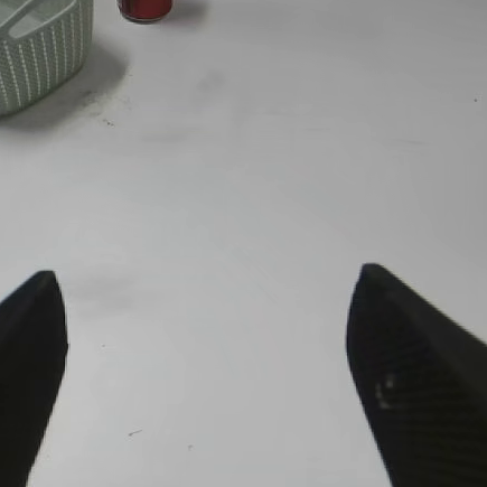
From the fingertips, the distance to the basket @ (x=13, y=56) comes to 0.325 m.
